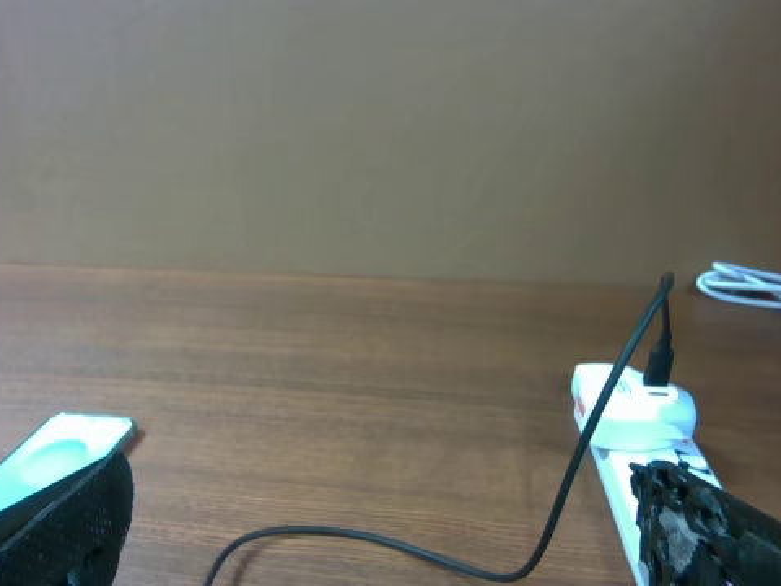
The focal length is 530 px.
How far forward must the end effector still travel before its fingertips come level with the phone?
21.9 centimetres
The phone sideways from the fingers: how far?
left by 22.1 centimetres
